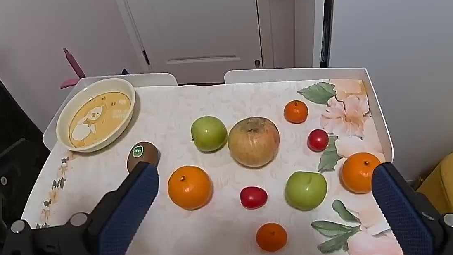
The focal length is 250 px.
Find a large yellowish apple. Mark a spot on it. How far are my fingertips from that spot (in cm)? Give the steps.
Where the fingertips would meet: pixel (265, 162), depth ≈ 12.9 cm
Large yellowish apple: pixel (254, 136), depth ≈ 32.7 cm
Ahead = object depth - fingertip depth = 32.7 - 12.9 = 19.8 cm
Right of the fingertips ≈ -1.2 cm
Down from the fingertips ≈ 2.0 cm
Straight-line distance = √(ahead² + right² + down²) = √(19.8² + (-1.2)² + 2.0²) = 19.9 cm
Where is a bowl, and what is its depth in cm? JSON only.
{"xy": [105, 86], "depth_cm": 49.5}
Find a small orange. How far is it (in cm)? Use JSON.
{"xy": [190, 185], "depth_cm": 29.6}
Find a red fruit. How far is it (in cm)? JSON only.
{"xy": [252, 196], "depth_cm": 30.2}
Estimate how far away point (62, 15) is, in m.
0.822
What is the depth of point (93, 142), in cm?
40.1
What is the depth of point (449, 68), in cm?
53.2
